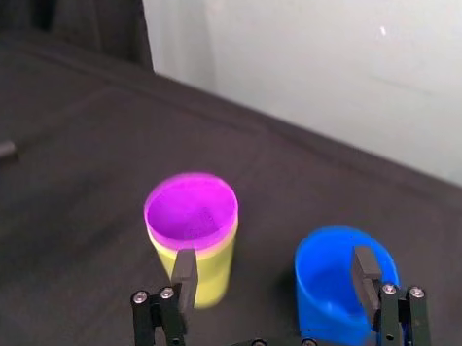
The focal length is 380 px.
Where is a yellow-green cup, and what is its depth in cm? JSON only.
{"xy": [191, 211], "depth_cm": 30.2}
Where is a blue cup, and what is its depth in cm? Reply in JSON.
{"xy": [331, 314], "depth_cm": 21.8}
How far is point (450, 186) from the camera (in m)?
0.408
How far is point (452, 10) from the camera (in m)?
0.557
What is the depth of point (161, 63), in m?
1.012
